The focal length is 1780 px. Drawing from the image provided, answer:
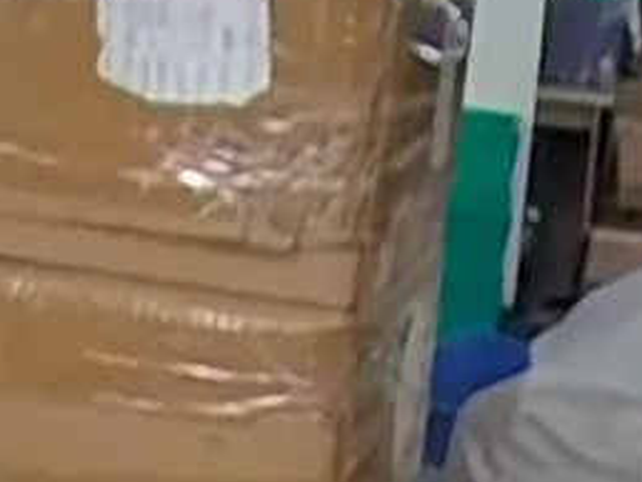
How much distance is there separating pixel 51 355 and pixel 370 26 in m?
0.265

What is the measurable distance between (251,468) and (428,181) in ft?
0.944

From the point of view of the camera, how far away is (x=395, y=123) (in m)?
1.052

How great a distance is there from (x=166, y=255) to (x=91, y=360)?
2.92 inches

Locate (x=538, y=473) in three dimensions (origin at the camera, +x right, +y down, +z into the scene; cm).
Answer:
(32.6, 34.9, 266.3)

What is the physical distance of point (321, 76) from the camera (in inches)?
39.55

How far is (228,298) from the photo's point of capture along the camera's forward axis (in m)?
1.037

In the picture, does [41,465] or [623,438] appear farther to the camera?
[623,438]

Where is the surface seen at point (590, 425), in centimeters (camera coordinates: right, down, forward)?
(40.8, 28.0, 267.5)

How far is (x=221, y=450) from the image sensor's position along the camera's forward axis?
1.031 m

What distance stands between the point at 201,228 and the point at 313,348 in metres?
0.095

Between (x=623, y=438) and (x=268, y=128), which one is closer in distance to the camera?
(x=268, y=128)

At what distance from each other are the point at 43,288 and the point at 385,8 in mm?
255

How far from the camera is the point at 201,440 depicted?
40.79 inches

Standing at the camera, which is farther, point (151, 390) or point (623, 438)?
point (623, 438)

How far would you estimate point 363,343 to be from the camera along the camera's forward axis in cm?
102.6

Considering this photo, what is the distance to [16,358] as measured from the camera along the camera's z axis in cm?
104.2

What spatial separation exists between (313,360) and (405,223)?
229mm

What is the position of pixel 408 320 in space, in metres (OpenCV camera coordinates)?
(0.060, 0.055, 1.217)

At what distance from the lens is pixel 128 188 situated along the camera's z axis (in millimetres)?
1043

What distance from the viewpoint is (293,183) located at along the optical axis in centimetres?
100.9
